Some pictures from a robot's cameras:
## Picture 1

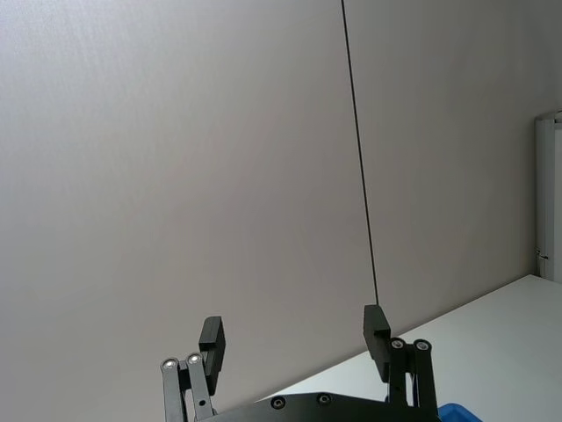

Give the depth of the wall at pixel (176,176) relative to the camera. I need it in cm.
approx. 47.9 centimetres
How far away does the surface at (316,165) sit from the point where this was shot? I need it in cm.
approx. 56.0 centimetres
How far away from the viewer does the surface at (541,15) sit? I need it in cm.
approx. 69.8 centimetres
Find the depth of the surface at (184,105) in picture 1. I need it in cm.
approx. 47.0 centimetres
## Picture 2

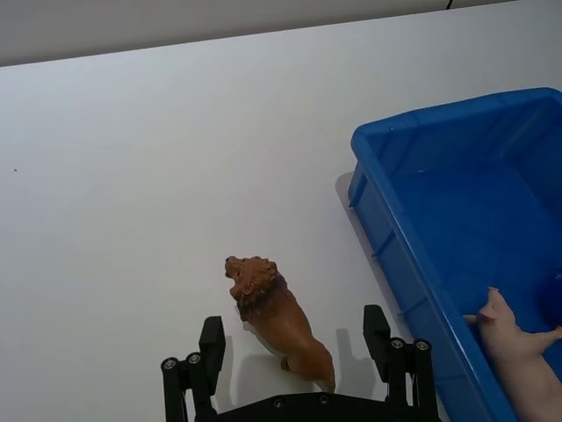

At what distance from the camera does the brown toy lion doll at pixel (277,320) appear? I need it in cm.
approx. 19.0 centimetres
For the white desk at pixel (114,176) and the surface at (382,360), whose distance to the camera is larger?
the white desk at pixel (114,176)
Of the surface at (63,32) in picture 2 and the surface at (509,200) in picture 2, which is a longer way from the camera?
the surface at (63,32) in picture 2
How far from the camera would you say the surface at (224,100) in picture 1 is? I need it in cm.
approx. 49.0 centimetres
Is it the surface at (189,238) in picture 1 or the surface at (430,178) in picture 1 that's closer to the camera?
the surface at (189,238) in picture 1
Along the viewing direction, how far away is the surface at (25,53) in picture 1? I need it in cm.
approx. 39.7 centimetres
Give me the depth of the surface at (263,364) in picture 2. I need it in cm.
approx. 23.2 centimetres
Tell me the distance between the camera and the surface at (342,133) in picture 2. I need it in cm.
approx. 33.4 centimetres
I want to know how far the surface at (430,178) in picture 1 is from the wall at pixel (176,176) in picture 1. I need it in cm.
approx. 46.3 centimetres
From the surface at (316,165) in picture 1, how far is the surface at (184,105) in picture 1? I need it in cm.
approx. 22.1 centimetres
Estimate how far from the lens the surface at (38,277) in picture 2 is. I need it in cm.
approx. 24.9 centimetres
